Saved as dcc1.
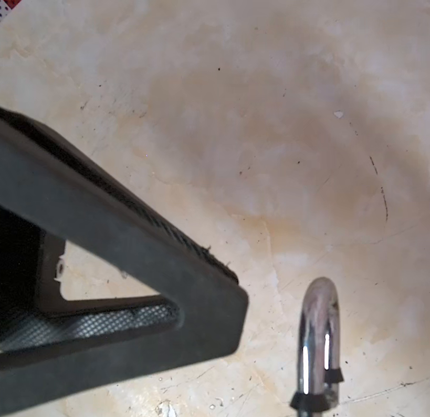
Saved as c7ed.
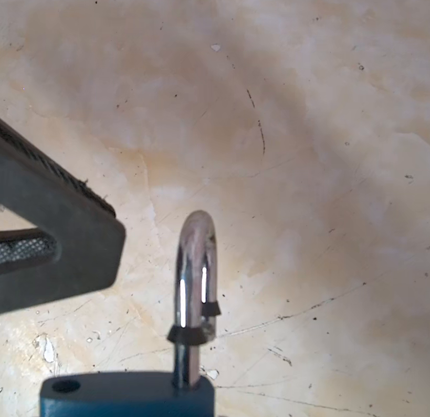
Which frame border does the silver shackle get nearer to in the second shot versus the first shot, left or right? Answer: left
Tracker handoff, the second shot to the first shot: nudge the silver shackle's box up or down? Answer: down
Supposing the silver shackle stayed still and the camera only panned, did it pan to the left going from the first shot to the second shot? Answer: no
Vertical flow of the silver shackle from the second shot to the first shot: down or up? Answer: down
